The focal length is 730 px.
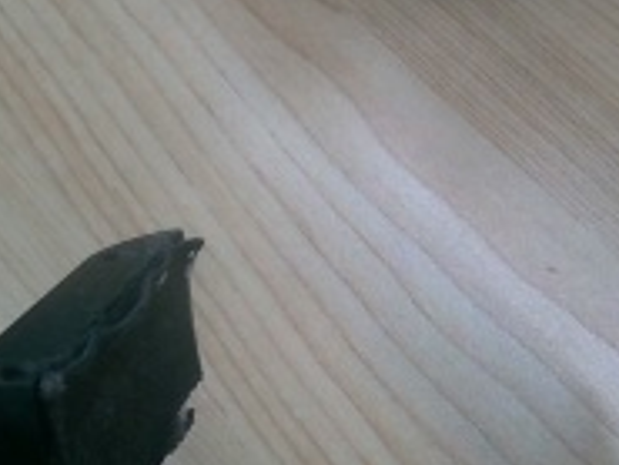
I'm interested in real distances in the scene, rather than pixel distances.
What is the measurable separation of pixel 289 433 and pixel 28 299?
0.226 feet

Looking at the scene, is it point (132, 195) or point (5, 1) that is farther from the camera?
point (5, 1)

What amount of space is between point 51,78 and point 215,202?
0.193ft

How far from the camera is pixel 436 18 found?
18.6 centimetres

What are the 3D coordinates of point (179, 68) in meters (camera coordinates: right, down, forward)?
(-0.032, -0.042, 0.193)

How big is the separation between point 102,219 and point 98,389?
4.51 inches

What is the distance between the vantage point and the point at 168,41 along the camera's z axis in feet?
0.646

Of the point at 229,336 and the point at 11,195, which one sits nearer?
the point at 229,336

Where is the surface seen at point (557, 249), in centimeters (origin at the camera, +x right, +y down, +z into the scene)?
(5.6, 0.4, 15.8)

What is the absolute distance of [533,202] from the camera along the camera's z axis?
0.163 meters

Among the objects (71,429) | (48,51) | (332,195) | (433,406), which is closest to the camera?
(71,429)

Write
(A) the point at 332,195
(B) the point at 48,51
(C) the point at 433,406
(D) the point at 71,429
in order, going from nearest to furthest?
(D) the point at 71,429 → (C) the point at 433,406 → (A) the point at 332,195 → (B) the point at 48,51

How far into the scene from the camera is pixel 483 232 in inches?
6.41

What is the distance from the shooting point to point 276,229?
0.172m

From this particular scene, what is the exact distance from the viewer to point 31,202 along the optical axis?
186mm

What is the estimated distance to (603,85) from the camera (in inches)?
6.71

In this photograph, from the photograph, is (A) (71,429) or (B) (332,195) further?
(B) (332,195)

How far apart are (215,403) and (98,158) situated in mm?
69

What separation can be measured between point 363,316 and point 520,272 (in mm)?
36

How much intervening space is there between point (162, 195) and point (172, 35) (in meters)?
0.046

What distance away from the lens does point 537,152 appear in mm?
167

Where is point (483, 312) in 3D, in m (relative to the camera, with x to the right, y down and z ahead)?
(0.038, 0.018, 0.156)

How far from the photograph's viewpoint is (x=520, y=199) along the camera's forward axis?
0.164 meters
